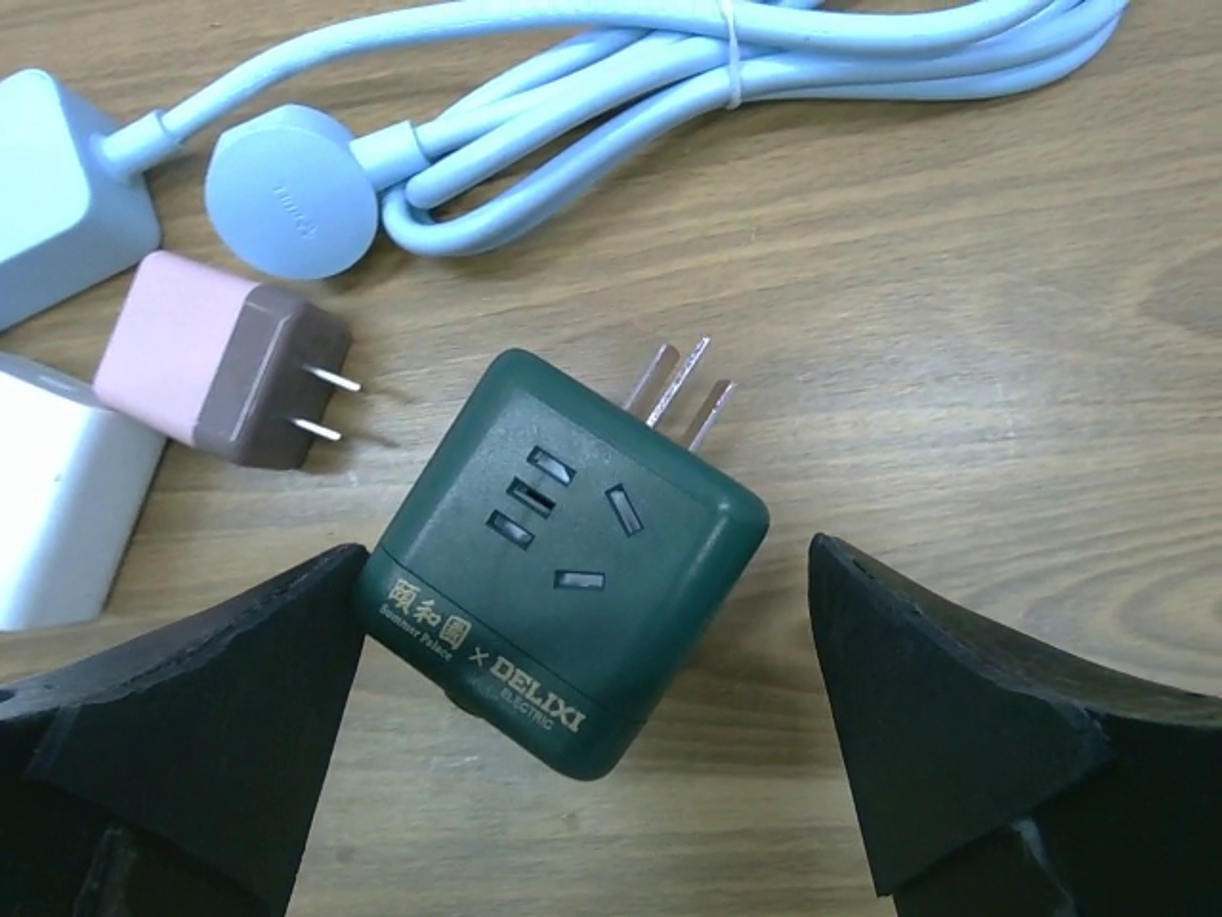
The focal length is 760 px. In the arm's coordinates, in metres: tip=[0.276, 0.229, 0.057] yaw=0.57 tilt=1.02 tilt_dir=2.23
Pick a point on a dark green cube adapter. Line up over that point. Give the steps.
Dark green cube adapter: pixel (566, 554)
Spot straight below the gripper: (588, 561)
Gap right in the picture ≈ 0.001 m
Gap up in the picture ≈ 0.000 m
Picture right, in the arm's axes = (cos(yaw), sin(yaw)) = (cos(0.57), sin(0.57)) = (0.842, 0.540)
Picture up, in the arm's axes = (-sin(yaw), cos(yaw)) = (-0.540, 0.842)
Move = gap right · picture right + gap up · picture up = 0.001 · (0.842, 0.540) + 0.000 · (-0.540, 0.842) = (0.001, 0.001) m
Target = tip + move = (0.276, 0.229) + (0.001, 0.001) = (0.277, 0.230) m
Distance to move = √(0.001² + 0.001²) = 0.001 m
Lined up before the move (within 0.02 m)? 0.001 < 0.02, so yes
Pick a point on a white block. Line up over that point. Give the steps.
White block: pixel (56, 495)
Spot straight below the gripper: (588, 561)
Gap right in the picture ≈ -0.124 m
Gap up in the picture ≈ 0.016 m
Picture right, in the arm's axes = (cos(yaw), sin(yaw)) = (cos(0.57), sin(0.57)) = (0.842, 0.540)
Picture up, in the arm's axes = (-sin(yaw), cos(yaw)) = (-0.540, 0.842)
Move = gap right · picture right + gap up · picture up = -0.124 · (0.842, 0.540) + 0.016 · (-0.540, 0.842) = (-0.113, -0.053) m
Target = tip + move = (0.276, 0.229) + (-0.113, -0.053) = (0.163, 0.176) m
Distance to move = √((-0.113)² + (-0.053)²) = 0.125 m
Lined up before the move (within 0.02 m)? 0.125 ≥ 0.02, so no
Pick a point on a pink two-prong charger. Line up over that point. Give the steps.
Pink two-prong charger: pixel (212, 363)
Spot straight below the gripper: (588, 561)
Gap right in the picture ≈ -0.086 m
Gap up in the picture ≈ 0.044 m
Picture right, in the arm's axes = (cos(yaw), sin(yaw)) = (cos(0.57), sin(0.57)) = (0.842, 0.540)
Picture up, in the arm's axes = (-sin(yaw), cos(yaw)) = (-0.540, 0.842)
Move = gap right · picture right + gap up · picture up = -0.086 · (0.842, 0.540) + 0.044 · (-0.540, 0.842) = (-0.096, -0.009) m
Target = tip + move = (0.276, 0.229) + (-0.096, -0.009) = (0.180, 0.220) m
Distance to move = √((-0.096)² + (-0.009)²) = 0.096 m
Lined up before the move (within 0.02 m)? 0.096 ≥ 0.02, so no
